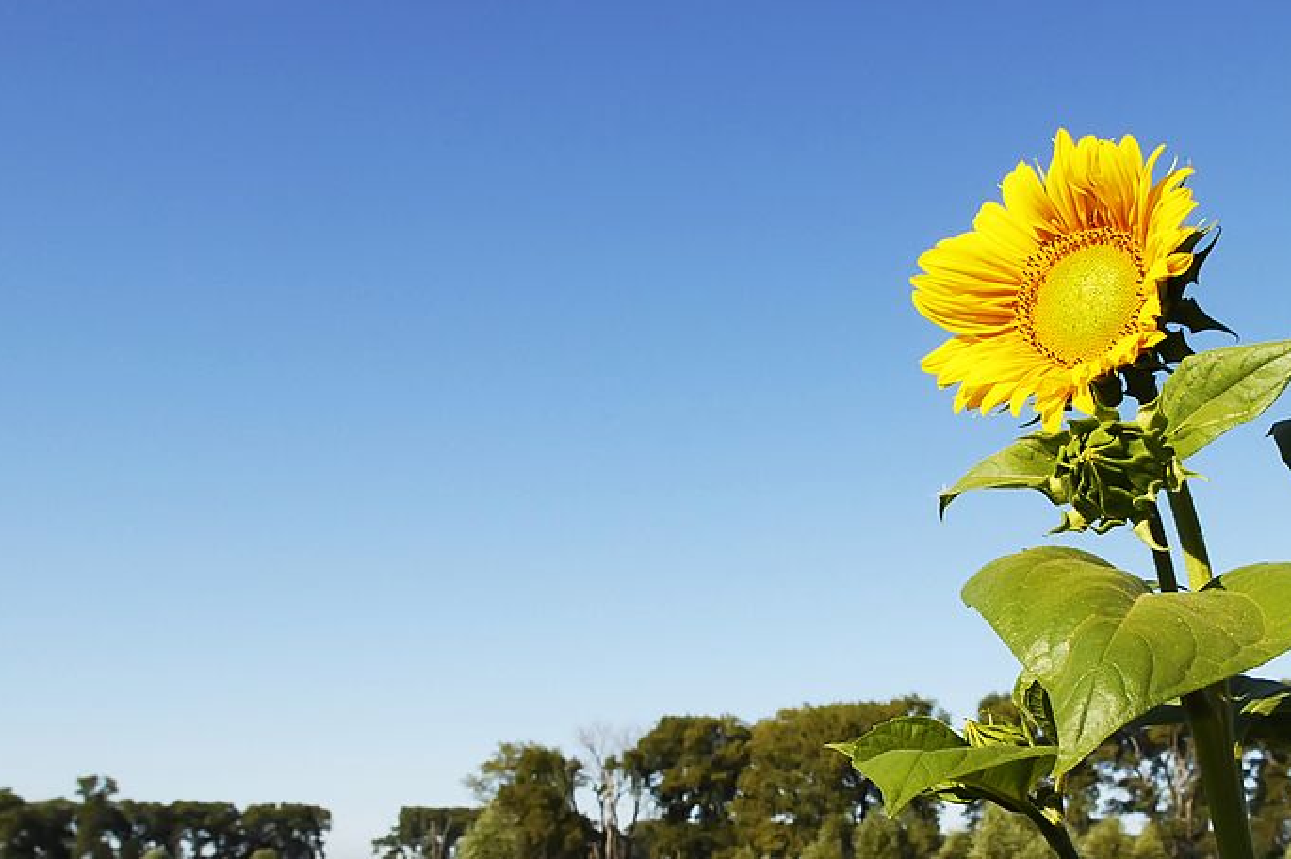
In terms of distance to the camera, between the large green leaf seen at <1139, 633> and the sunflower center disc seen at <1082, 296> the larger belongs to the sunflower center disc.
The thick green stem seen at <1222, 748> is at a depth of 0.89 m.
The image puts the sunflower bud seen at <1111, 471> at a depth of 0.87 m.
Measured from the camera, the sunflower seen at <1062, 279> is 0.98 m away.
